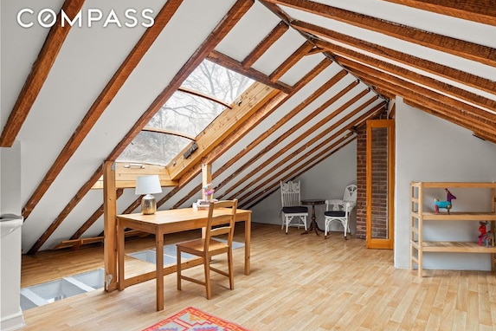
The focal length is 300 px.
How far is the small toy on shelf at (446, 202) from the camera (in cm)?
368.6
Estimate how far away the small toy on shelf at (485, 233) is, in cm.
359.2
